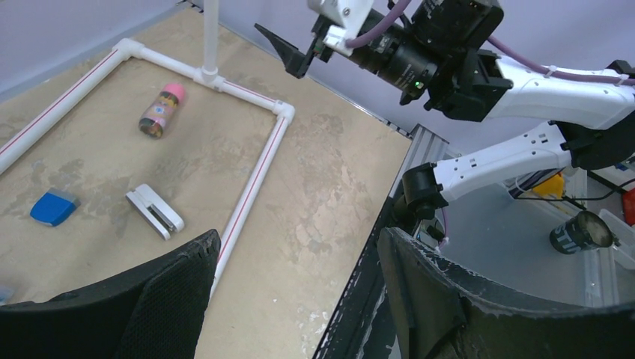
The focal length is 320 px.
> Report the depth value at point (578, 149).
0.446 m
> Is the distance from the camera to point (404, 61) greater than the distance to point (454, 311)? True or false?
true
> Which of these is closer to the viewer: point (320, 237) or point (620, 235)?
point (320, 237)
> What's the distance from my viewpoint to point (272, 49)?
0.884 m
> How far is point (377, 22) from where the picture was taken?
0.322 m
